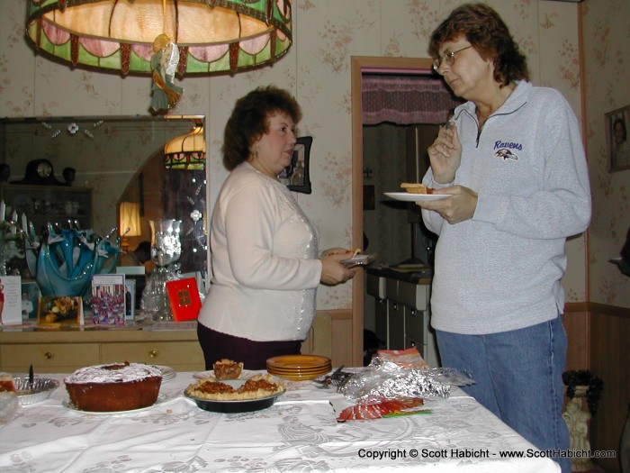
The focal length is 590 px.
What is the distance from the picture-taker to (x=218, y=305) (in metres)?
1.89

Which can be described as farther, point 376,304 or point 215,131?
point 376,304

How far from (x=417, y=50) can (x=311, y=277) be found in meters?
1.85

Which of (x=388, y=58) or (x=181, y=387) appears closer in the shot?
(x=181, y=387)

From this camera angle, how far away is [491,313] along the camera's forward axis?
1448 millimetres

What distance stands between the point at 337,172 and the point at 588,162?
1351 millimetres

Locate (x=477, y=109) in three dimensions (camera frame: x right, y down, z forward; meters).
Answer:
(0.48, -0.37, 1.72)

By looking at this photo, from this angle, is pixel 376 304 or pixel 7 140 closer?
pixel 7 140

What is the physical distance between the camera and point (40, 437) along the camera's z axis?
107 cm

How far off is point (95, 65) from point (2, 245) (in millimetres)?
1789

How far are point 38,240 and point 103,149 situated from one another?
584 mm

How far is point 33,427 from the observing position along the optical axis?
3.72 ft

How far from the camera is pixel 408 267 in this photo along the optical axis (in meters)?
4.44

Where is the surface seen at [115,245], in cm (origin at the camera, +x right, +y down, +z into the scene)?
(-106, 5, 311)

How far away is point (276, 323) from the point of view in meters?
1.84

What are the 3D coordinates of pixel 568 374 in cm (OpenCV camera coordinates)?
(132, 72, 306)

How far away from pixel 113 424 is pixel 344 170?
86.2 inches

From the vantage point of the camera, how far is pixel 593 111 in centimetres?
315

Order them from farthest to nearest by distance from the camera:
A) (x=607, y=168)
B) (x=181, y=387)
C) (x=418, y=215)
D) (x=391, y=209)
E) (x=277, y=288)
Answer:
(x=391, y=209), (x=418, y=215), (x=607, y=168), (x=277, y=288), (x=181, y=387)

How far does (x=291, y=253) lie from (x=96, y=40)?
0.85 m

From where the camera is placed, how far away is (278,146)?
2131 millimetres

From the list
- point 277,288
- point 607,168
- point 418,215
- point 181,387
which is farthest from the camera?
point 418,215

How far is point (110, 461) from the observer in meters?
0.96
